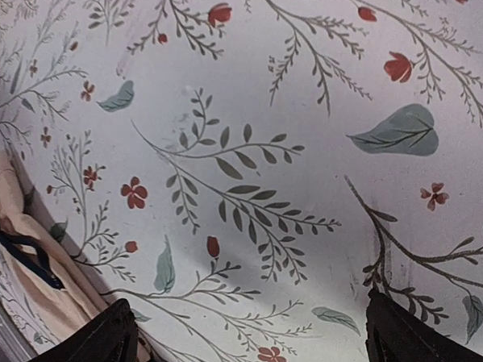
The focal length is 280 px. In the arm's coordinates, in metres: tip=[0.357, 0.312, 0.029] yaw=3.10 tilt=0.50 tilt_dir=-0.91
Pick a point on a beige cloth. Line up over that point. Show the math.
Beige cloth: pixel (67, 309)
Where the gripper would land: (264, 293)
Error right in the picture ≈ -0.127 m
Error up in the picture ≈ -0.035 m
Picture right, in the arm's axes = (cos(yaw), sin(yaw)) = (cos(3.10), sin(3.10)) = (-0.999, 0.042)
Picture up, in the arm's axes = (-sin(yaw), cos(yaw)) = (-0.042, -0.999)
Move = error right × picture right + error up × picture up = -0.127 × (-0.999, 0.042) + (-0.035) × (-0.042, -0.999) = (0.128, 0.030) m
New position = tip + move = (0.357, 0.312) + (0.128, 0.030) = (0.485, 0.342) m
Distance to move = √(0.128² + 0.030²) = 0.131 m
Lined up before the move (within 0.02 m)? 0.131 ≥ 0.02, so no
